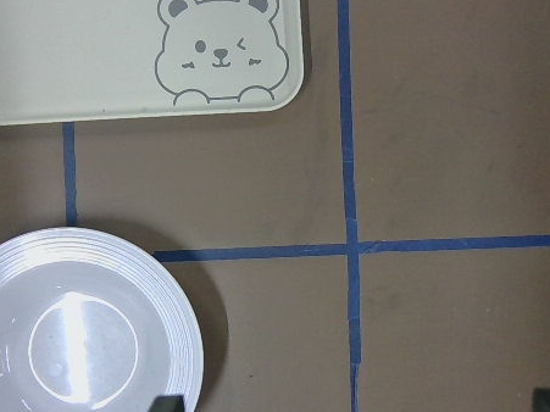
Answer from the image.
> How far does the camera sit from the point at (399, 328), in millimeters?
497
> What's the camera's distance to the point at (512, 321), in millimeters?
491
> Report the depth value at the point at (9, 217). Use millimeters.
513
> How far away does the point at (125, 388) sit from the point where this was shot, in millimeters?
506
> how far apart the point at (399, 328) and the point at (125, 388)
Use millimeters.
246
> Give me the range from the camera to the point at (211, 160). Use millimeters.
501
